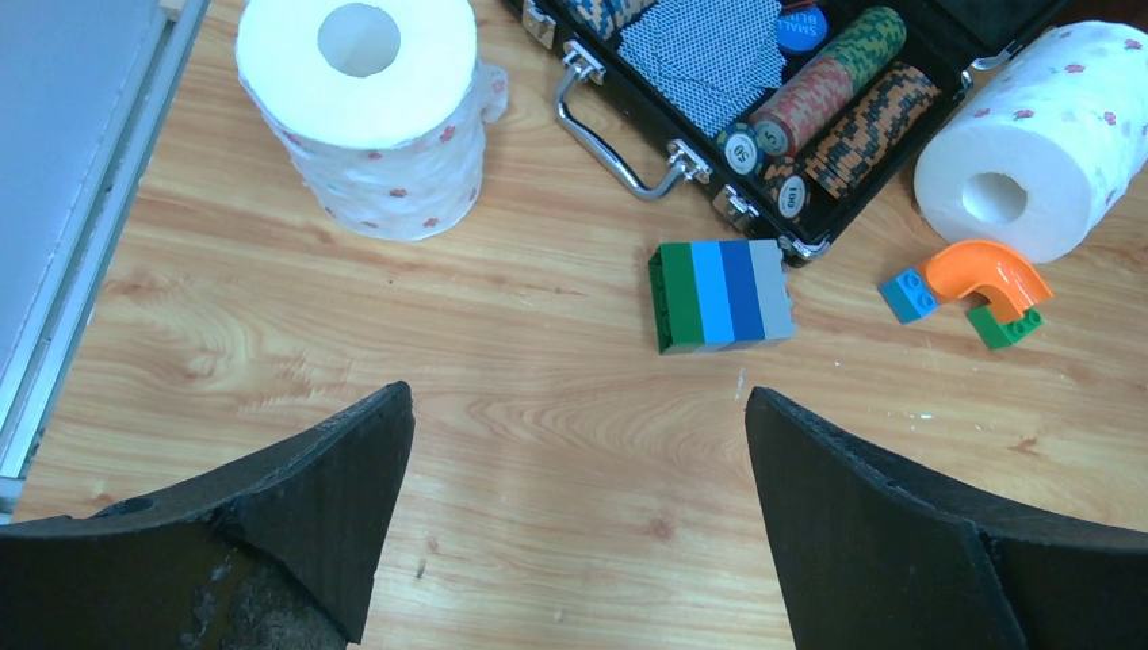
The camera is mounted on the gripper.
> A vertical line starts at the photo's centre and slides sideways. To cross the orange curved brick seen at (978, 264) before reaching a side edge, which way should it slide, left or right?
right
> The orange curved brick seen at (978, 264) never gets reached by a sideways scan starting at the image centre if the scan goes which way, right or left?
left
